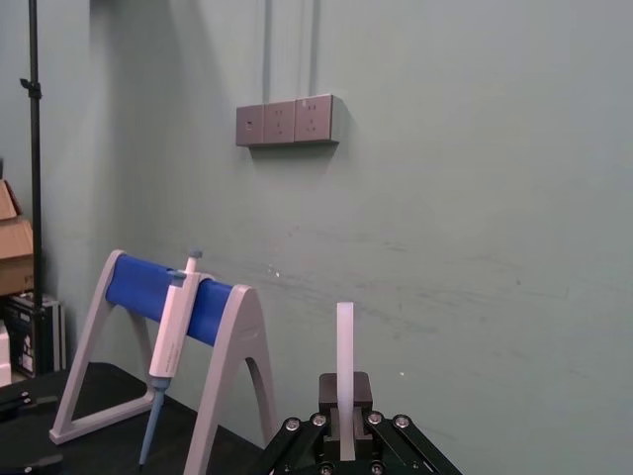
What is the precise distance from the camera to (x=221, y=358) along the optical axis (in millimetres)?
407

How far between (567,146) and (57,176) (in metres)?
1.68

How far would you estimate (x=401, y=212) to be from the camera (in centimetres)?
70.2

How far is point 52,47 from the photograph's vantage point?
1466 mm

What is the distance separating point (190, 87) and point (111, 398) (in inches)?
29.94

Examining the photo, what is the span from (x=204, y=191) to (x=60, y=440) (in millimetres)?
624

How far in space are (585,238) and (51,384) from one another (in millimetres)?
919

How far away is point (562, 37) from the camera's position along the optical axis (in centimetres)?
54.6

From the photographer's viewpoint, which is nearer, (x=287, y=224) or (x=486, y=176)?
(x=486, y=176)

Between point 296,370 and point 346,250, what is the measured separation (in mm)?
304

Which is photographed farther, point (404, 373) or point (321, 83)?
point (321, 83)

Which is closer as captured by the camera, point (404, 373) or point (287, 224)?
point (404, 373)

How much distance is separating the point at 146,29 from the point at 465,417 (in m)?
1.27

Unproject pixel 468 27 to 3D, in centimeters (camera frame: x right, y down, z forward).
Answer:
(23.6, -34.6, 61.6)

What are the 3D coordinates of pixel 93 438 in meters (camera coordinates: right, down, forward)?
(-0.333, 0.286, 0.565)

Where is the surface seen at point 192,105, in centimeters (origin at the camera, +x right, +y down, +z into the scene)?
(-33.5, -36.3, 101.5)

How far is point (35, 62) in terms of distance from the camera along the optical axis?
97.3 cm

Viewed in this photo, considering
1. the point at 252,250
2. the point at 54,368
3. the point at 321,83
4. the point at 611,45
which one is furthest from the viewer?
the point at 54,368

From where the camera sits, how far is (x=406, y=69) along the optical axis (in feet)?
2.23

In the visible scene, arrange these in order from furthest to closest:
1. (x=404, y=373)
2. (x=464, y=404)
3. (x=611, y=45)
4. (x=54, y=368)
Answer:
1. (x=54, y=368)
2. (x=404, y=373)
3. (x=464, y=404)
4. (x=611, y=45)

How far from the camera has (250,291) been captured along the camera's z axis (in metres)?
0.42

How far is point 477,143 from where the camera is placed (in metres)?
0.62

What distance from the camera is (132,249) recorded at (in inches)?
48.43
